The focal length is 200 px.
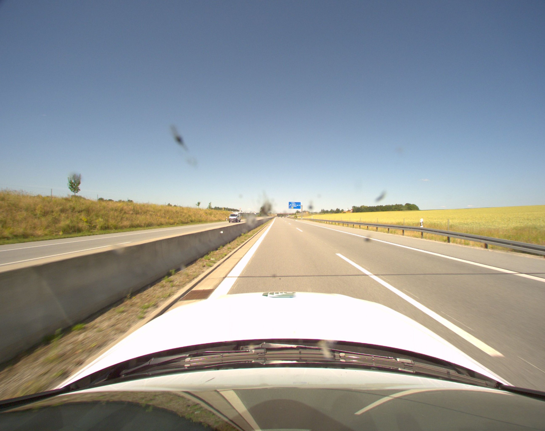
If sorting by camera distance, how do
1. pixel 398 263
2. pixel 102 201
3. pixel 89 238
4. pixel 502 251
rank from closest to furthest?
pixel 398 263
pixel 502 251
pixel 89 238
pixel 102 201

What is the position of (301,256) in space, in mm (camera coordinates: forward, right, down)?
(7539, 916, 1552)

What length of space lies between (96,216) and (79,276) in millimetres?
26349

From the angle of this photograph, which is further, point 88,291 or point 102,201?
point 102,201

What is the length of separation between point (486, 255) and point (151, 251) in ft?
35.5

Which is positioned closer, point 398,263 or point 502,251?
point 398,263

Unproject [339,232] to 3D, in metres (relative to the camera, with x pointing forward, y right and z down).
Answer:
(17.70, 5.50, 1.58)

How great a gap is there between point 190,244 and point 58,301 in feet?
13.9

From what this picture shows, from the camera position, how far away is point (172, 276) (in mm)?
5116

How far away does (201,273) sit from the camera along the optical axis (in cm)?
548

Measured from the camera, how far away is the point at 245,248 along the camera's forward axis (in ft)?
32.0

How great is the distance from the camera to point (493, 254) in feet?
24.5

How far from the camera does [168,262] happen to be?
5340 mm

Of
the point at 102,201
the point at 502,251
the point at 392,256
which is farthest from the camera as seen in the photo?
the point at 102,201

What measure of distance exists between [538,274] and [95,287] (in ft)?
31.0

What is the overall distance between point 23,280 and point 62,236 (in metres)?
16.8

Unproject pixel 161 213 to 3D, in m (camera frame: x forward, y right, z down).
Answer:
(36.04, -20.36, -0.14)

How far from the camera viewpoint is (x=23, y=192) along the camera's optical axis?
18.9 metres

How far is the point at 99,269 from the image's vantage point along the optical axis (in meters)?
3.41

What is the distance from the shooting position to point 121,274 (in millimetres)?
3857

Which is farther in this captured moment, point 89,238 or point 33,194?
point 33,194

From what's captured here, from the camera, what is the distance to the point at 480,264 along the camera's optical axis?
6119mm

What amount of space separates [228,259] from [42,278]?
16.7ft
